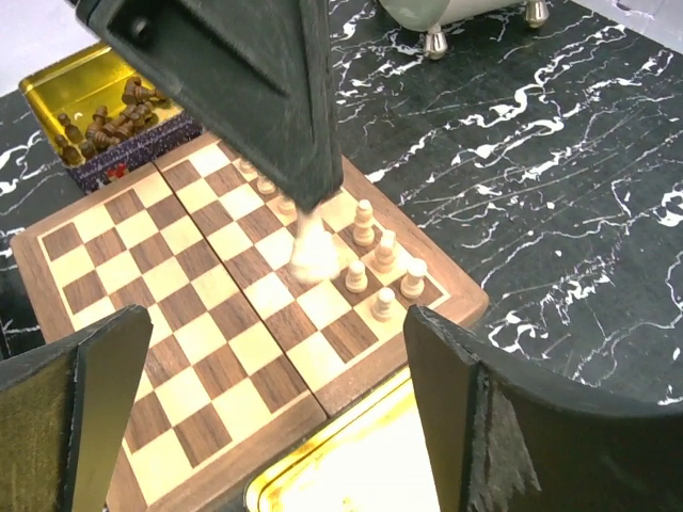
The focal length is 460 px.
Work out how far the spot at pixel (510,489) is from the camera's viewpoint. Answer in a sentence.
In camera coordinates, the spot at pixel (510,489) has a depth of 8.1 centimetres.
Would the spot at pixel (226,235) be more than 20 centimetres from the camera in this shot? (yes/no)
yes
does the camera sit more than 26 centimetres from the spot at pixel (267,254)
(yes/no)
yes
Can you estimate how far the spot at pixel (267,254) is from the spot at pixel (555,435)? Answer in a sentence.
The real-world distance between the spot at pixel (555,435) and the spot at pixel (267,254) is approximately 30.9 centimetres.
